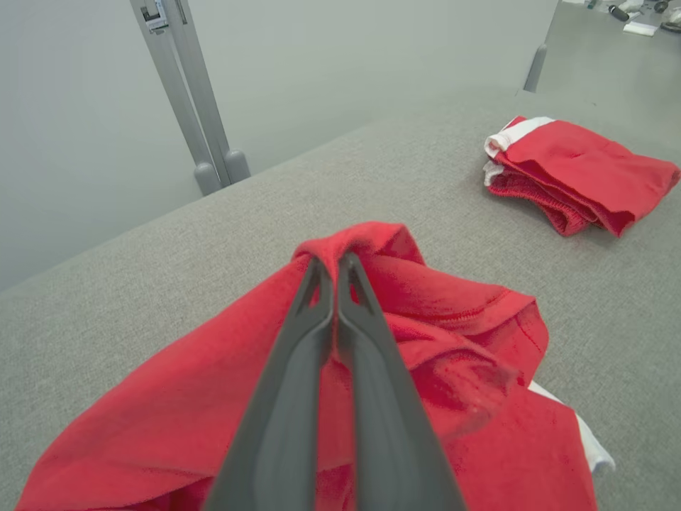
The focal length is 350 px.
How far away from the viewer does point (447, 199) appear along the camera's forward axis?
36.7 cm

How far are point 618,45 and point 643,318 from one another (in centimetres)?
278.2

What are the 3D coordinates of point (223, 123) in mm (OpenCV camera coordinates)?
(-220, -249, 634)

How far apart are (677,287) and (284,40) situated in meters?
0.650

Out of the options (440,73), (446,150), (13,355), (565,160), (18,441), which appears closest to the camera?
(18,441)

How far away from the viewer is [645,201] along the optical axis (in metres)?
0.310

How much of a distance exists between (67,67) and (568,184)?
2.056ft

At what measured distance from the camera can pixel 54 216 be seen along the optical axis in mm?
539

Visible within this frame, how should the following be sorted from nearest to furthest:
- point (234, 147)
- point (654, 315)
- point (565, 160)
point (654, 315) < point (565, 160) < point (234, 147)

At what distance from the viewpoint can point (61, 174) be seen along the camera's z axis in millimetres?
510

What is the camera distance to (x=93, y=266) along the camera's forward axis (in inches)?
12.90

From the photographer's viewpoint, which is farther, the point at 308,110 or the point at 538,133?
the point at 308,110

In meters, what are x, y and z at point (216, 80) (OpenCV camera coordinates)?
(-0.216, -0.306, 0.580)

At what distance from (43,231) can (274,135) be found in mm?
453

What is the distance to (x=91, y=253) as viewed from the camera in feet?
1.171

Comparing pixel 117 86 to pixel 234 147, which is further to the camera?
pixel 234 147

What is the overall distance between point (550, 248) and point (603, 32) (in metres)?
2.970

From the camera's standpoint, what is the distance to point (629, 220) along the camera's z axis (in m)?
0.298

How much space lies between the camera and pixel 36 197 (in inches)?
19.91

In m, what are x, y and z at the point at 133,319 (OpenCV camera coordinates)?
(-0.171, 0.053, 0.277)

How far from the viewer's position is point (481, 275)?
30.3cm

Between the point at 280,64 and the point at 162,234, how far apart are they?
17.54 inches

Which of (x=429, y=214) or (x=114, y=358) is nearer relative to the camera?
(x=114, y=358)
